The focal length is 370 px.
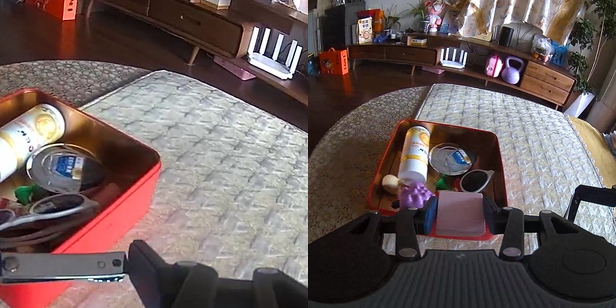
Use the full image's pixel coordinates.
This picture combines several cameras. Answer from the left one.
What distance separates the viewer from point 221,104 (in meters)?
0.58

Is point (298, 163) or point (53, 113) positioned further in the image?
point (298, 163)

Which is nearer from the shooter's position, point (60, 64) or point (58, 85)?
point (58, 85)

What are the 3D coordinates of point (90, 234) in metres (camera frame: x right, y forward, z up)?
(-0.046, 0.269, -0.060)

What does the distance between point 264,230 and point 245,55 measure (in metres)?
1.57

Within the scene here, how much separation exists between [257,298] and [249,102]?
5.885 feet

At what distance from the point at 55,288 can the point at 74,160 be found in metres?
0.12

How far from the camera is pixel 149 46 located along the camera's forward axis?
209.4 cm

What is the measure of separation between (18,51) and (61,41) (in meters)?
0.28

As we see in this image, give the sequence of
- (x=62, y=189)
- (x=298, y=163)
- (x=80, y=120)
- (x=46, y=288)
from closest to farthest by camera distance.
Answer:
(x=46, y=288) → (x=62, y=189) → (x=80, y=120) → (x=298, y=163)

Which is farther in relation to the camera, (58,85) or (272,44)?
(272,44)

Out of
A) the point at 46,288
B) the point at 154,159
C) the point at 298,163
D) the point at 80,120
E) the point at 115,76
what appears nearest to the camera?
the point at 46,288

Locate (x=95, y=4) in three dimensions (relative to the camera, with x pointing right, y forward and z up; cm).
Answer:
(-35.9, 237.2, 101.8)

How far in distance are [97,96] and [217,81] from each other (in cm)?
142.9

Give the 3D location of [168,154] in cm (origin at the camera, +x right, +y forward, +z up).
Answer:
(1.8, 46.3, -0.1)

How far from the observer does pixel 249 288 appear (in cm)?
9.0

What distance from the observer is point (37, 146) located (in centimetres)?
36.9

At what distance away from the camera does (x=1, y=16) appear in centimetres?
220.1

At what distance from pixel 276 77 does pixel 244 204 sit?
1454 millimetres

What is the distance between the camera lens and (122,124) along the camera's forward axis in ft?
1.63

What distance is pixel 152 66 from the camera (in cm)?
188.4

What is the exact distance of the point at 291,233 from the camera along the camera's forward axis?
39.7 cm

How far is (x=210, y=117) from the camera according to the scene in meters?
0.55
